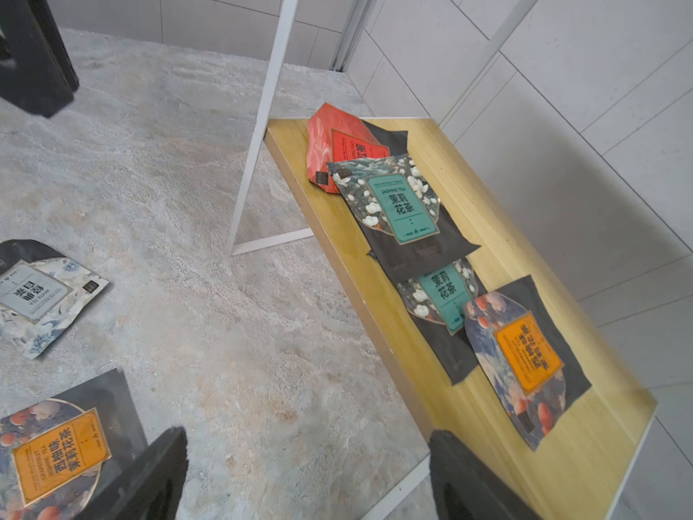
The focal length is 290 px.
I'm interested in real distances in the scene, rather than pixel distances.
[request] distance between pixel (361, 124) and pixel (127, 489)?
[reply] The distance separating pixel (361, 124) and pixel (127, 489) is roughly 0.253 meters.
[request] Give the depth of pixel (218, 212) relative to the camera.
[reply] Looking through the camera, pixel (218, 212) is about 0.353 meters away.
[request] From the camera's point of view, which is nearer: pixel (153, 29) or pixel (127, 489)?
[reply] Of the two, pixel (153, 29) and pixel (127, 489), the one nearest the camera is pixel (127, 489).
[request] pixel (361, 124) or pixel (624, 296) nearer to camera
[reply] Measured from the camera, the closer of pixel (361, 124) and pixel (624, 296) is pixel (361, 124).
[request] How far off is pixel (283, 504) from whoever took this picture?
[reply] The camera sees pixel (283, 504) at a depth of 0.231 meters.
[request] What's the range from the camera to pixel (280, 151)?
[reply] Along the camera's viewing axis, pixel (280, 151) is 0.205 meters out.
